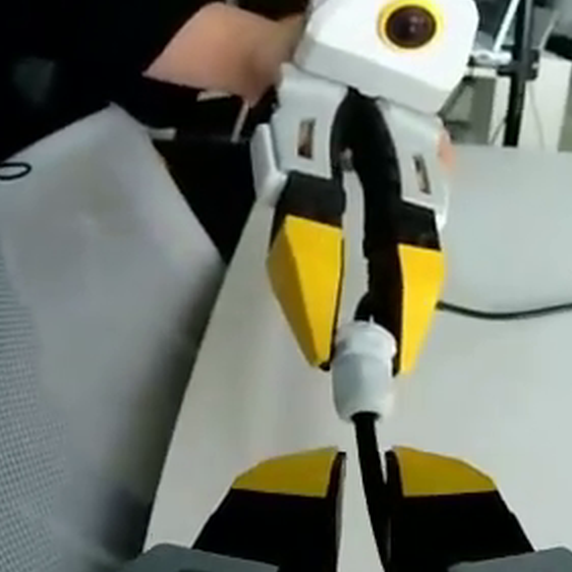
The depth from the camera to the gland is 13 centimetres.
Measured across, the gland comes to 2 centimetres.
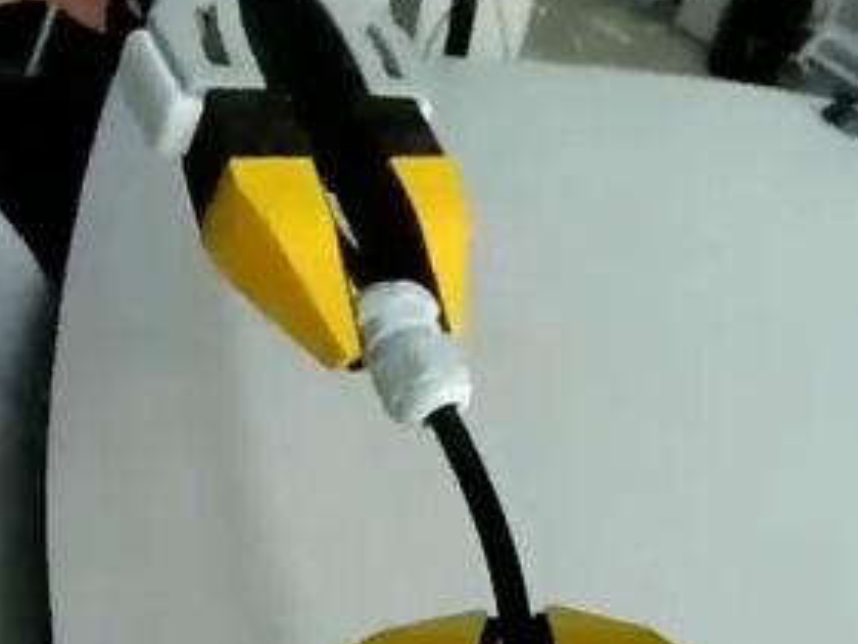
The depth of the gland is 13 centimetres.
